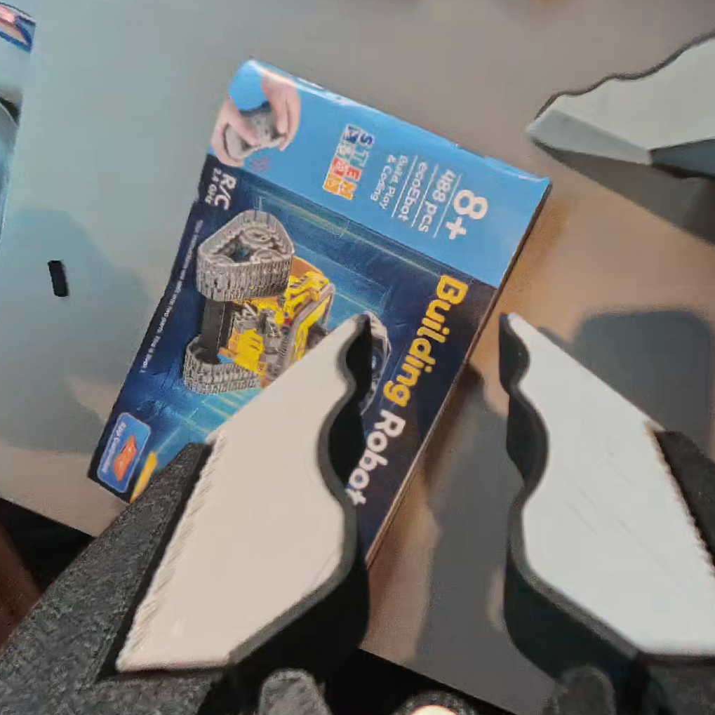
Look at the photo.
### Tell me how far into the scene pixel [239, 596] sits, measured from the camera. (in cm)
7.1

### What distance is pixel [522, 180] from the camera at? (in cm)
19.3

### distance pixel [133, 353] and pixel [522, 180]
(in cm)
17.9

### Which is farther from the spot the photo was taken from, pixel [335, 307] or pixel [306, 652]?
pixel [335, 307]

